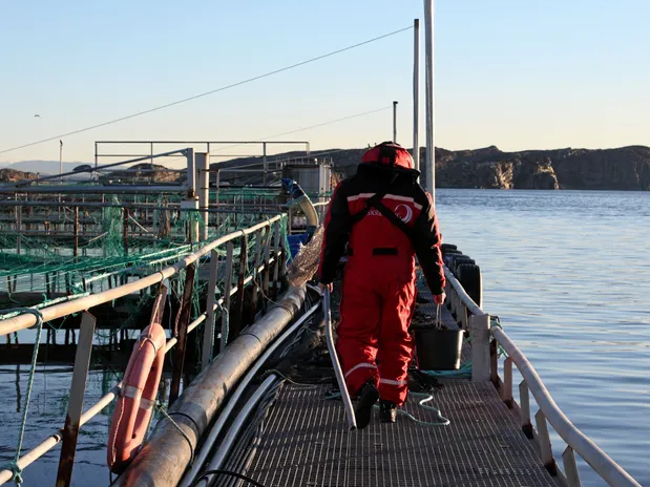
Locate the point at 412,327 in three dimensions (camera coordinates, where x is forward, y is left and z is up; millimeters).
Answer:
(10940, -850, -824)

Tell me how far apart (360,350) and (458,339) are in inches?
70.0

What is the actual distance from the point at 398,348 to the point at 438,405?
796 millimetres

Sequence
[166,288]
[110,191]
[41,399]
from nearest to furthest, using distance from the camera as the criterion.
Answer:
1. [166,288]
2. [41,399]
3. [110,191]

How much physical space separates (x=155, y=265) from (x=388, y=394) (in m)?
7.41

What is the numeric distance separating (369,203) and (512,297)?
21.7 meters

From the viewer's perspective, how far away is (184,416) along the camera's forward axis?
6949mm

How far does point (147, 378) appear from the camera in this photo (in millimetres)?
5991

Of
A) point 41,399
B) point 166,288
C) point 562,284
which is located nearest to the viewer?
point 166,288

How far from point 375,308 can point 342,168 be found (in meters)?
46.2

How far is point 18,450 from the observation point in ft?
14.1

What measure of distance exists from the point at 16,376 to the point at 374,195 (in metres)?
9.13

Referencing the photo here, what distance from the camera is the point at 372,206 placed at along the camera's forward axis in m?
7.26

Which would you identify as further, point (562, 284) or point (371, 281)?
point (562, 284)

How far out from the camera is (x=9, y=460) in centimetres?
1025

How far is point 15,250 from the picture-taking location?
2400 centimetres

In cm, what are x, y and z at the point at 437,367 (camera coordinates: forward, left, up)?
(901, -90, -100)

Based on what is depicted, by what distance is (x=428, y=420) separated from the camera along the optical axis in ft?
24.6

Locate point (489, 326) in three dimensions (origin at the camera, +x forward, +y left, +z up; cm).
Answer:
(846, -125, -63)

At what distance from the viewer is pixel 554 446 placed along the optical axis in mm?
11592

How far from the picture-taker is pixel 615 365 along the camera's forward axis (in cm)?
1697

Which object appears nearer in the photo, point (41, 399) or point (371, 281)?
point (371, 281)
